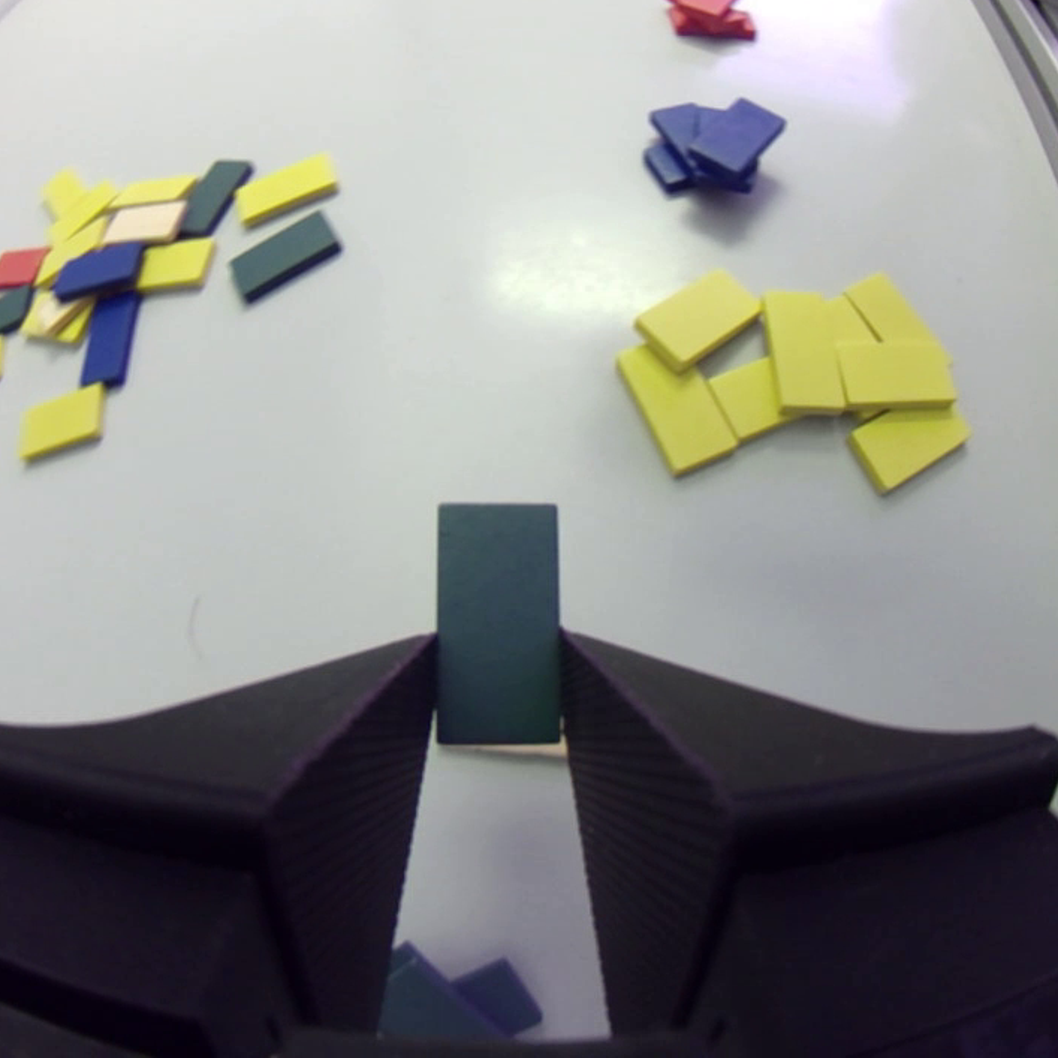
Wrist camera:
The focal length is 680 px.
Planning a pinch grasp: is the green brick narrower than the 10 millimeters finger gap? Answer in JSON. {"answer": false}
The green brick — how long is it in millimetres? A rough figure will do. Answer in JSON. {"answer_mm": 53}
